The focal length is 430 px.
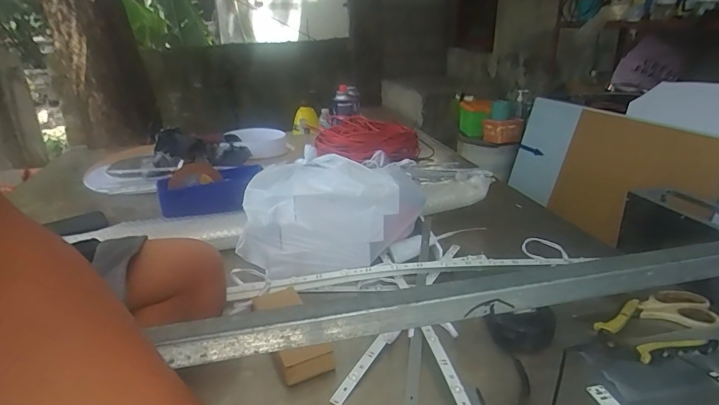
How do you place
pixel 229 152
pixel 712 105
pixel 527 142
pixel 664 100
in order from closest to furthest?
pixel 229 152, pixel 712 105, pixel 664 100, pixel 527 142

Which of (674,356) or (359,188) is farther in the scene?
(359,188)

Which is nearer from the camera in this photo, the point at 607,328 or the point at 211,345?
the point at 211,345

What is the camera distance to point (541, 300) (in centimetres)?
30.0

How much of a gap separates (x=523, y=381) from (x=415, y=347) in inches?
4.88

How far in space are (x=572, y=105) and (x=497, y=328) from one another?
1.724m

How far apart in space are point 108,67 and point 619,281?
2.054m

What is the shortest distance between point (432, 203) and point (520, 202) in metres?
0.238

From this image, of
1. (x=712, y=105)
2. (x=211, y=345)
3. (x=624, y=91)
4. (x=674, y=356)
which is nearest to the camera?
(x=211, y=345)

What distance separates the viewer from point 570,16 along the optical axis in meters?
1.931

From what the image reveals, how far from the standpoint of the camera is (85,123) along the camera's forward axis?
1925mm

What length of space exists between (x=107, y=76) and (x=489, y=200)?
1.700 meters

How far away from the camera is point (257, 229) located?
667 mm

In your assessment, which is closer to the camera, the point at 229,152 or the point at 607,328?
the point at 607,328

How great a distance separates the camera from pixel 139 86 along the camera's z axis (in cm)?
186.8

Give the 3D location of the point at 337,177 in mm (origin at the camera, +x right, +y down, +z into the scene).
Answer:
(-35, -39, 673)

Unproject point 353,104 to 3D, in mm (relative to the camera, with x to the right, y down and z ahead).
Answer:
(-18, -305, 1345)

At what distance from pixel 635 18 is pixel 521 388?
1.677 metres

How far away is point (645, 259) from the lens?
0.319m

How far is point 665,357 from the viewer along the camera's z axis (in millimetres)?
486

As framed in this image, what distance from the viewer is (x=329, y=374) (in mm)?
504

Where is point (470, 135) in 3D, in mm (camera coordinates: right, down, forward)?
(658, -399, 2577)

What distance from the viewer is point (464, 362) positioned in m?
0.514
